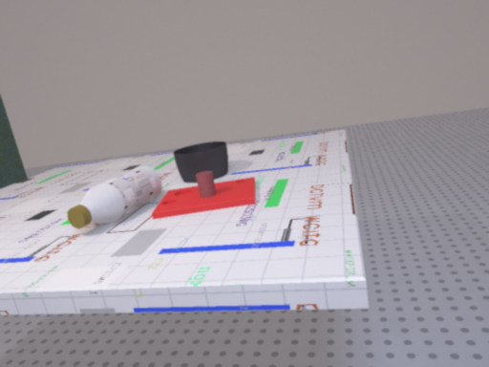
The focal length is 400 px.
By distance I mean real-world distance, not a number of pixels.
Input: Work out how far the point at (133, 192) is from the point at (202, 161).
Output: 6.2in.
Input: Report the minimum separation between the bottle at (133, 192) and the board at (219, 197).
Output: 0.4in.
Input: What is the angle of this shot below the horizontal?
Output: 15 degrees.
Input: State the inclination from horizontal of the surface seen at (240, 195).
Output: 1 degree.
